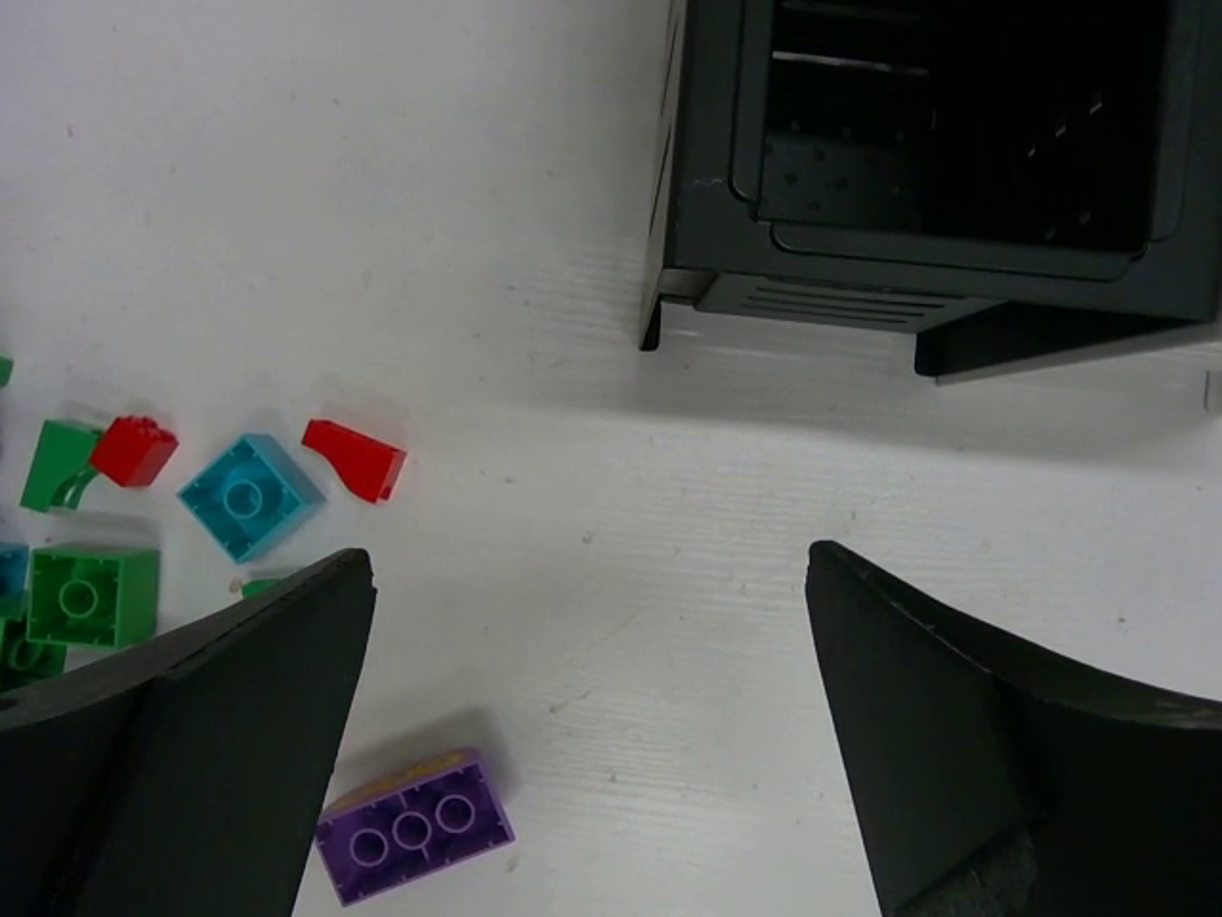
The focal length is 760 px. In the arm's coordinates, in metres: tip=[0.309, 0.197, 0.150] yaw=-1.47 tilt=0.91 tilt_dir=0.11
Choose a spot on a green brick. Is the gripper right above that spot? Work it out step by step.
Green brick: pixel (90, 593)
Spot straight below the gripper: (604, 528)
Gap right in the picture ≈ -0.177 m
Gap up in the picture ≈ -0.020 m
Picture right, in the arm's axes = (cos(yaw), sin(yaw)) = (cos(-1.47), sin(-1.47)) = (0.101, -0.995)
Picture up, in the arm's axes = (-sin(yaw), cos(yaw)) = (0.995, 0.101)
Move = gap right × picture right + gap up × picture up = -0.177 × (0.101, -0.995) + (-0.020) × (0.995, 0.101) = (-0.038, 0.174) m
New position = tip + move = (0.309, 0.197) + (-0.038, 0.174) = (0.271, 0.371) m
Length of the move = √((-0.038)² + 0.174²) = 0.178 m
Lined up (within 0.02 m)? 0.178 ≥ 0.02, so no
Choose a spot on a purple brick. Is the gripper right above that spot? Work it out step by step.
Purple brick: pixel (413, 822)
Spot straight below the gripper: (604, 528)
Gap right in the picture ≈ -0.066 m
Gap up in the picture ≈ -0.099 m
Picture right, in the arm's axes = (cos(yaw), sin(yaw)) = (cos(-1.47), sin(-1.47)) = (0.101, -0.995)
Picture up, in the arm's axes = (-sin(yaw), cos(yaw)) = (0.995, 0.101)
Move = gap right × picture right + gap up × picture up = -0.066 × (0.101, -0.995) + (-0.099) × (0.995, 0.101) = (-0.105, 0.056) m
New position = tip + move = (0.309, 0.197) + (-0.105, 0.056) = (0.204, 0.253) m
Length of the move = √((-0.105)² + 0.056²) = 0.119 m
Lined up (within 0.02 m)? 0.119 ≥ 0.02, so no
